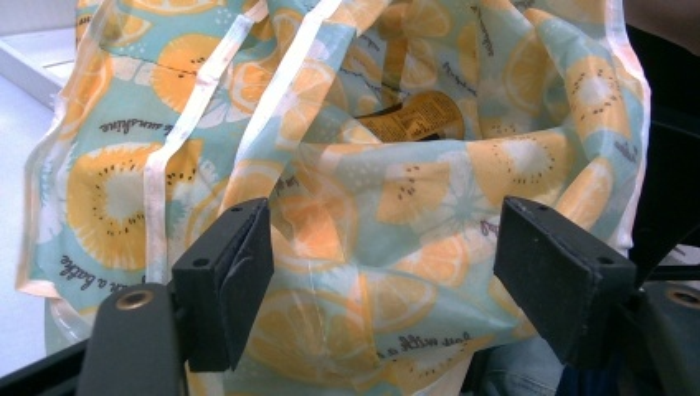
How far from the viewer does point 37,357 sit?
0.143 m

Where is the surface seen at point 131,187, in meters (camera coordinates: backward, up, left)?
(-0.121, 0.004, 0.075)

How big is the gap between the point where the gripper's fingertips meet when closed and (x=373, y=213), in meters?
0.019

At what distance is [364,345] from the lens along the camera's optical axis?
0.348 feet

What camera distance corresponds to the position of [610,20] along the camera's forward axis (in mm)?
168

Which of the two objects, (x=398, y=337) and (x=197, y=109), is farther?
(x=197, y=109)

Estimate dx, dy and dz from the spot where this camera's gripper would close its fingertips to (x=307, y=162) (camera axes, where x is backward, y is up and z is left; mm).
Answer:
(-19, 21, 25)

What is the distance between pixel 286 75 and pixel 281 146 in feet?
0.088

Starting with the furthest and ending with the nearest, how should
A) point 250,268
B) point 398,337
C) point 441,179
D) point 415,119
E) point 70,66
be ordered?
point 70,66 > point 415,119 > point 441,179 > point 398,337 > point 250,268

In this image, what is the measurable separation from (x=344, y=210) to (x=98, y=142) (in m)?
0.091

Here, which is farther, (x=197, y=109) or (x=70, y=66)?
(x=70, y=66)

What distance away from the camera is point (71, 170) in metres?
0.124

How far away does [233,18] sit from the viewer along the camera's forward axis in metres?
0.161

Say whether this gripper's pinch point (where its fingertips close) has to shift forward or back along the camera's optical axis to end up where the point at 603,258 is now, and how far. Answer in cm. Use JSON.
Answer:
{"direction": "back", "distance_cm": 4.6}

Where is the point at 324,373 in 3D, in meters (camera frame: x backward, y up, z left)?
(-0.117, -0.057, 0.008)

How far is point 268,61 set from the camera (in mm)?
157

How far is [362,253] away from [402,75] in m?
0.158

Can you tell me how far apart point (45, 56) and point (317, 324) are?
335 mm

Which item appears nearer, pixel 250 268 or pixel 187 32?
pixel 250 268

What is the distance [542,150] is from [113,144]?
16.2cm

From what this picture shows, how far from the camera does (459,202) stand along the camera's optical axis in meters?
0.136

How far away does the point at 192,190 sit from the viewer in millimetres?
126

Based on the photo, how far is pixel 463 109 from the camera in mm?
225

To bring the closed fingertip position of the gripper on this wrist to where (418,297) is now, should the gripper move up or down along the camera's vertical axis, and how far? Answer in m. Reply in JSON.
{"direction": "down", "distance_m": 0.022}

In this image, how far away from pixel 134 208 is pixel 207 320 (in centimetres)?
7.8

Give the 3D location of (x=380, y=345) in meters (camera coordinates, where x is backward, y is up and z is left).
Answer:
(-0.106, -0.044, -0.009)

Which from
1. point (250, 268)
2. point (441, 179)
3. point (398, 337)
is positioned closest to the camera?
point (250, 268)
